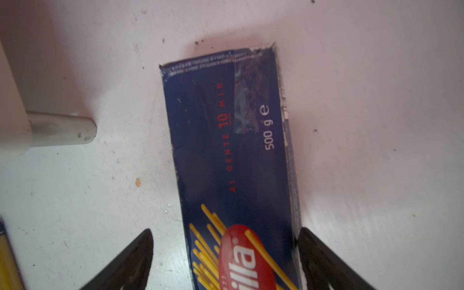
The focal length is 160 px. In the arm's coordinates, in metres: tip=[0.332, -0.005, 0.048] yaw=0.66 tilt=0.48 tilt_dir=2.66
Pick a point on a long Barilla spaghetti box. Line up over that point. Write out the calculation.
Long Barilla spaghetti box: pixel (234, 140)
Spot straight below the gripper: (220, 237)
Error right in the image ≈ 0.008 m
Error up in the image ≈ 0.052 m
Image right, in the arm's axes = (cos(yaw), sin(yaw)) = (cos(0.66), sin(0.66)) = (0.790, 0.613)
Image up, in the arm's axes = (-sin(yaw), cos(yaw)) = (-0.613, 0.790)
Move = error right × image right + error up × image up = 0.008 × (0.790, 0.613) + 0.052 × (-0.613, 0.790) = (-0.026, 0.046) m
Goal = tip + move = (0.332, -0.005) + (-0.026, 0.046) = (0.306, 0.041) m
Distance to move = √((-0.026)² + 0.046²) = 0.053 m
Lined up before moving (within 0.02 m)? 0.053 ≥ 0.02, so no
